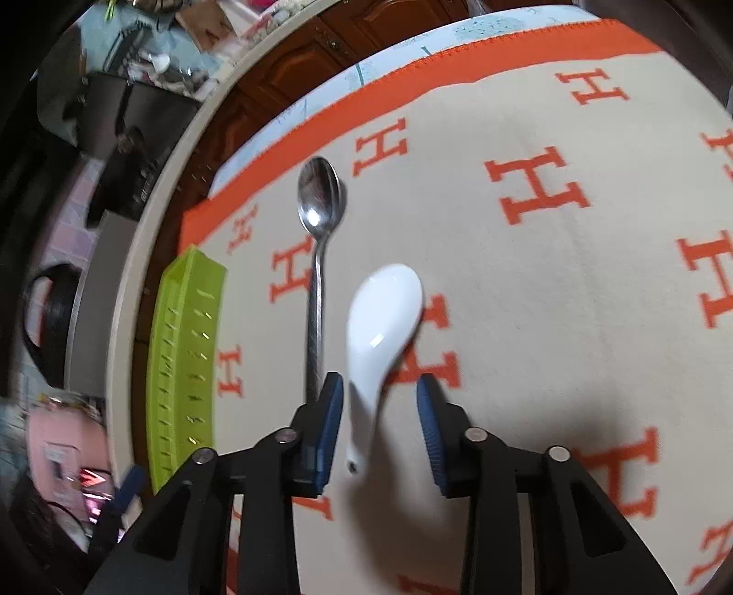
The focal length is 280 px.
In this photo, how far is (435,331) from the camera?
131 millimetres

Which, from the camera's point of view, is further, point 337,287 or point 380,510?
point 337,287

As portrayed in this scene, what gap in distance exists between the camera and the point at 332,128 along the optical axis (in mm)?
226

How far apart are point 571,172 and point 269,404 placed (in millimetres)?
238

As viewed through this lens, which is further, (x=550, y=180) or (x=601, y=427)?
(x=550, y=180)

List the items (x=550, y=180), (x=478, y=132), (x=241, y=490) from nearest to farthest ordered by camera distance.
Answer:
(x=241, y=490) → (x=550, y=180) → (x=478, y=132)

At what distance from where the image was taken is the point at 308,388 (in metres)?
0.163

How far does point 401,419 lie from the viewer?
0.423 ft

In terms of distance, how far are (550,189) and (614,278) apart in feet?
0.181

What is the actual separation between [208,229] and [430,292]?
34.7 cm

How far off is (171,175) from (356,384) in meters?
0.612

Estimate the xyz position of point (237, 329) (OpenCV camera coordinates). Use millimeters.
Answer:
(-125, 13, 225)

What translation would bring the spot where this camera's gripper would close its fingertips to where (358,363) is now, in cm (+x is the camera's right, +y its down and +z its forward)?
(-1.1, -1.4, 0.1)

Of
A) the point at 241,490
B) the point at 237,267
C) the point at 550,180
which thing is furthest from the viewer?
the point at 237,267

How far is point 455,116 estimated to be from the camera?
0.154 metres

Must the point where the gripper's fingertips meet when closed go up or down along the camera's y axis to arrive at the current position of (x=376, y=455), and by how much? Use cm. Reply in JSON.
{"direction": "down", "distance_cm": 3.5}

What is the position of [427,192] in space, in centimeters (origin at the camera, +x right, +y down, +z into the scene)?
(2.8, -7.1, 15.1)

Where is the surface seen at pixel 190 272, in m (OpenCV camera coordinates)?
(-0.181, -0.040, 0.223)

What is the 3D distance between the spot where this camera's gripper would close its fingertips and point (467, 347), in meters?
0.045

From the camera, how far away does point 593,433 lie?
0.082 meters

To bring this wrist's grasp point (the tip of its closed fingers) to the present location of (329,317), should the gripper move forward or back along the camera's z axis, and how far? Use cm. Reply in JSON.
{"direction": "forward", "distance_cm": 3.9}

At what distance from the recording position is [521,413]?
0.102 metres

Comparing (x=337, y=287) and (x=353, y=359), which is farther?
(x=337, y=287)

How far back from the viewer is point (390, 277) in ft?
0.467

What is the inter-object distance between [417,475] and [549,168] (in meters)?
0.171

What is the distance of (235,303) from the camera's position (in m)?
0.238

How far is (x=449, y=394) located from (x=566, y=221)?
9.9cm
